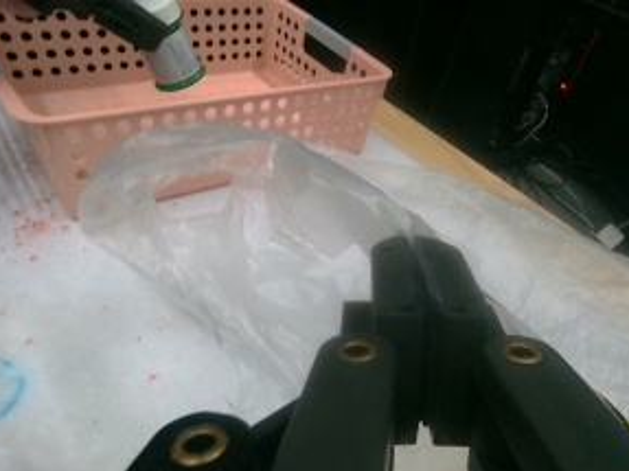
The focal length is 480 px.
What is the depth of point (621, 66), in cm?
164.4
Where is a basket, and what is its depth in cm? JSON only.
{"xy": [266, 40], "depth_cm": 54.7}
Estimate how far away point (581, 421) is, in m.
0.06
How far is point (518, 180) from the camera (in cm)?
184.8
